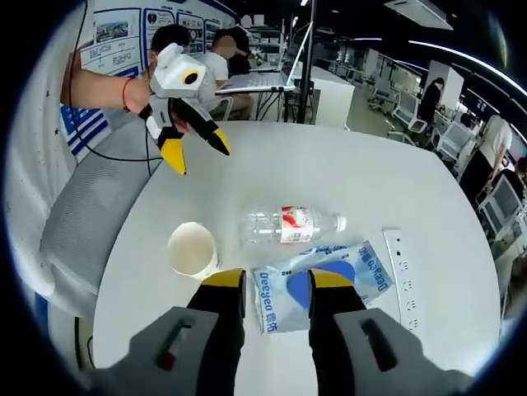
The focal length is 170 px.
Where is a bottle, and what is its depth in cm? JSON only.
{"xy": [288, 224], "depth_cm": 25.5}
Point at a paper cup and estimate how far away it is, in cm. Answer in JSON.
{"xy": [193, 255], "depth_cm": 19.9}
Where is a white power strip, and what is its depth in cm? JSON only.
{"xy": [407, 284], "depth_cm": 22.1}
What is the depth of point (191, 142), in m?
0.504
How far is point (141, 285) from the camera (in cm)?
20.3
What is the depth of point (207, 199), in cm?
34.8
